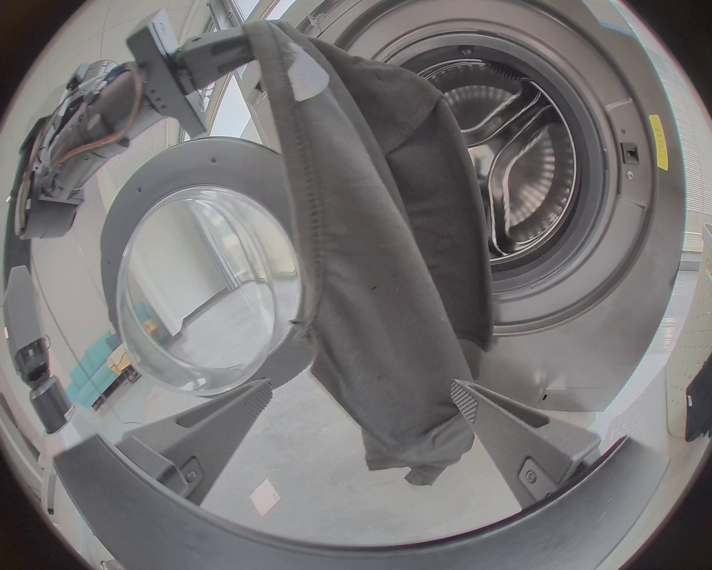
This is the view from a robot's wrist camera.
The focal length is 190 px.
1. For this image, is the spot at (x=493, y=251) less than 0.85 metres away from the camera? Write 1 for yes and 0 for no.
1
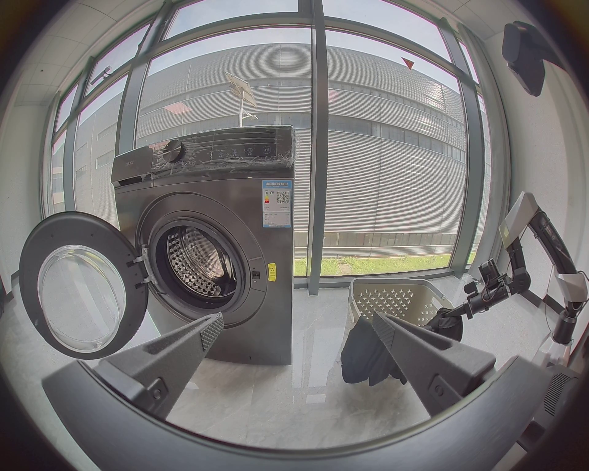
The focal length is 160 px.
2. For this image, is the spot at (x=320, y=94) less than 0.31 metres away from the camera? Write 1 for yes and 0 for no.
0
